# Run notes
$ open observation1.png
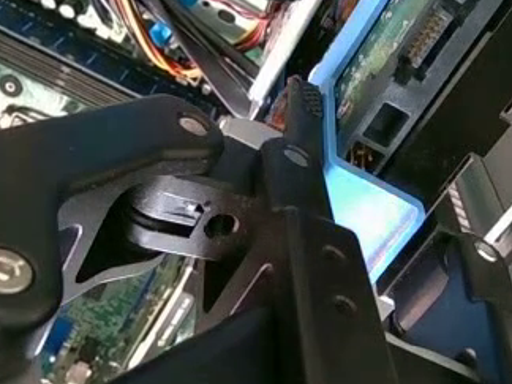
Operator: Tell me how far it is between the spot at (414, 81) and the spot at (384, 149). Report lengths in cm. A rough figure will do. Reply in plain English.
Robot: The distance is about 2 cm.
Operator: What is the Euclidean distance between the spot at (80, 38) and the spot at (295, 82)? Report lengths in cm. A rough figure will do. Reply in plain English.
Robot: My estimate is 18 cm.
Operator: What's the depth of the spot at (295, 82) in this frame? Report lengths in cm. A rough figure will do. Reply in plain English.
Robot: Approximately 16 cm.
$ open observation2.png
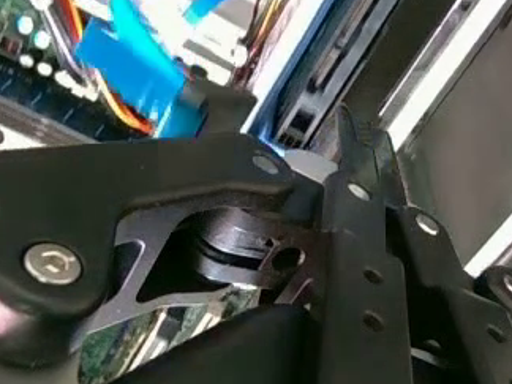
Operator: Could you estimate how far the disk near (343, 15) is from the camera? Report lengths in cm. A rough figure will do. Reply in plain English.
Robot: I'd say 16 cm.
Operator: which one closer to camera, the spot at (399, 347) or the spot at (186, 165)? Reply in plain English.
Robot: The spot at (399, 347), I think.
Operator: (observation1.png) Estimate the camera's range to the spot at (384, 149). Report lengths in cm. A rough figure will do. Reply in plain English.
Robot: About 14 cm from the camera.
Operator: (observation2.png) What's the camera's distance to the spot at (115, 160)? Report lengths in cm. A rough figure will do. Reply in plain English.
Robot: Estimated at 10 cm.
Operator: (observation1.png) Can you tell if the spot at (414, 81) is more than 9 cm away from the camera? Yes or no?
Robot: Yes
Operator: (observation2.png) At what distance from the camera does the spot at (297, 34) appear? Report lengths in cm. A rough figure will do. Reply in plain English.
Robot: That's 17 cm.
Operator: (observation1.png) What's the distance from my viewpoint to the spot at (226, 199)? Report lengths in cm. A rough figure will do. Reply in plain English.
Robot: Depth: 11 cm.
